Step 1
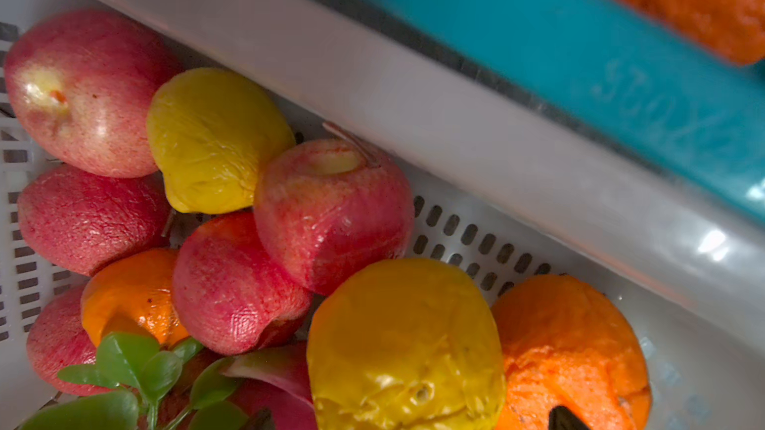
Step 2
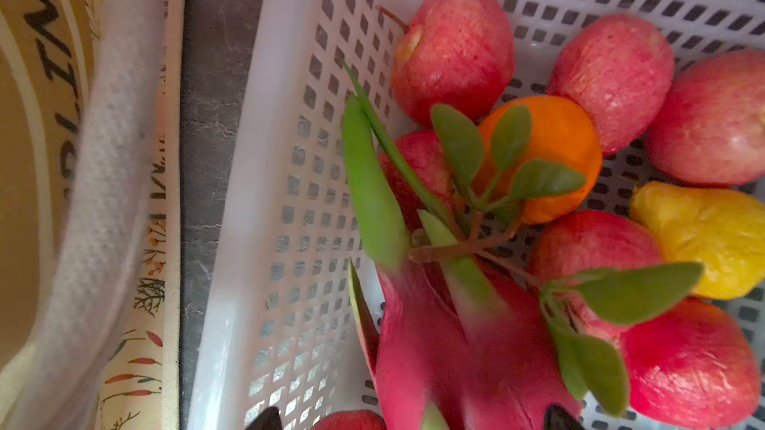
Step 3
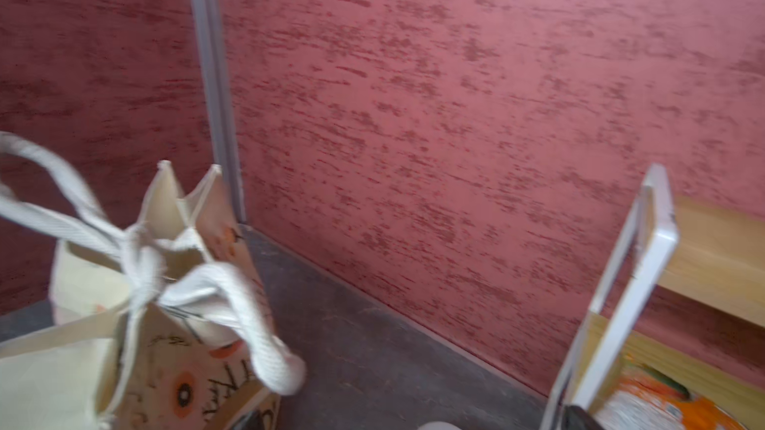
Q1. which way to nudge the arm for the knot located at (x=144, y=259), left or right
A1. left

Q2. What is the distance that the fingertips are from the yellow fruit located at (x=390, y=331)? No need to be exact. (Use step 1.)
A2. around 27 mm

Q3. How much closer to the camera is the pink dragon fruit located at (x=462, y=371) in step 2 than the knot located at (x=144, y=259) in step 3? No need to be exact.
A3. 116 mm

